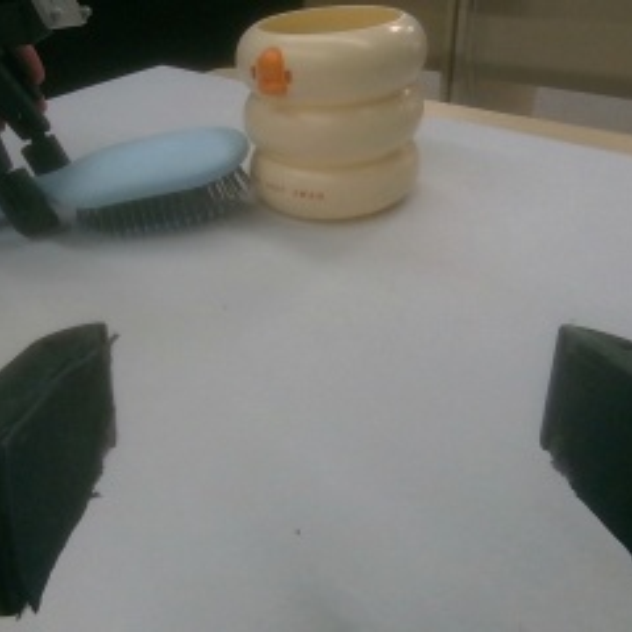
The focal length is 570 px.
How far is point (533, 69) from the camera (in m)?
1.54
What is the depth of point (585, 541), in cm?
16.5
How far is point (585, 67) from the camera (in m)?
1.46
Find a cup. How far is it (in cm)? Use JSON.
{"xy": [330, 59], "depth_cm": 28.1}
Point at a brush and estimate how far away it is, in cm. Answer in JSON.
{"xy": [156, 183], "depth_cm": 32.8}
